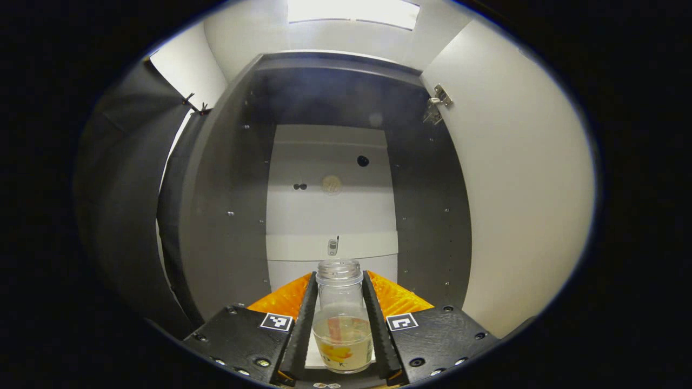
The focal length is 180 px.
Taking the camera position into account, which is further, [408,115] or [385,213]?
[385,213]

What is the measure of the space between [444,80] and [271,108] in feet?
1.21

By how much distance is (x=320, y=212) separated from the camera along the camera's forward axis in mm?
385

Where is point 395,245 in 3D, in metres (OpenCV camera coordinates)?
(0.124, 0.138, 0.394)

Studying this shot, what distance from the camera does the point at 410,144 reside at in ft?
1.12

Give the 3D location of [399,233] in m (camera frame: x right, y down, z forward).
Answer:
(0.132, 0.102, 0.390)

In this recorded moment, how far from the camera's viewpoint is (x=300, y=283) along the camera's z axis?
11.8 centimetres

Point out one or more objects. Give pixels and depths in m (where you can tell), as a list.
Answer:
- open cabinet door (519, 189)
- dark cabinet (227, 205): 0.185 m
- hinge (436, 102): 0.227 m
- clear glass bottle (341, 319)

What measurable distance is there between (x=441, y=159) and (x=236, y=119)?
318mm

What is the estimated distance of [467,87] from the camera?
15.5 centimetres

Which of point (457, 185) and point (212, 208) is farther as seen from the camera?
point (457, 185)

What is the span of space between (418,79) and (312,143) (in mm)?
316

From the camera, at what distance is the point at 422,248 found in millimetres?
296

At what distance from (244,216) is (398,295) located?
0.25 m

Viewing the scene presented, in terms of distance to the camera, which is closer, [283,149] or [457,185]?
[457,185]

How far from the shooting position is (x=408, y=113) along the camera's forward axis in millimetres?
333

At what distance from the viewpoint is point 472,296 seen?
0.15 meters

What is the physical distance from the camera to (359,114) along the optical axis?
38.9cm
